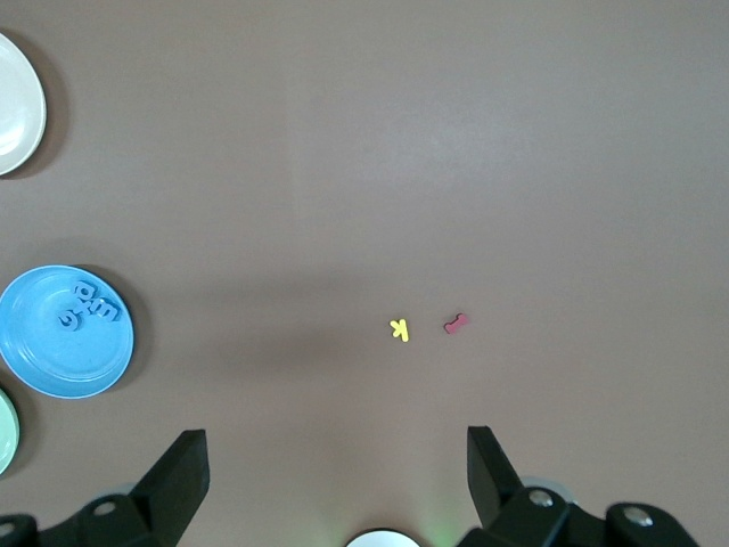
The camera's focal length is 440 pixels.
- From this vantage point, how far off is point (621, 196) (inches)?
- 24.0 inches
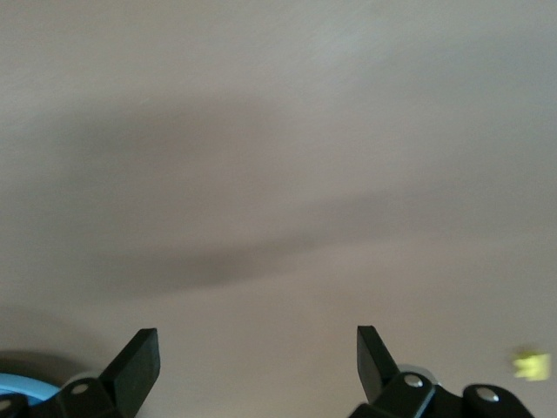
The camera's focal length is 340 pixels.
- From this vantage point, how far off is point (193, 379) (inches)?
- 11.2 inches
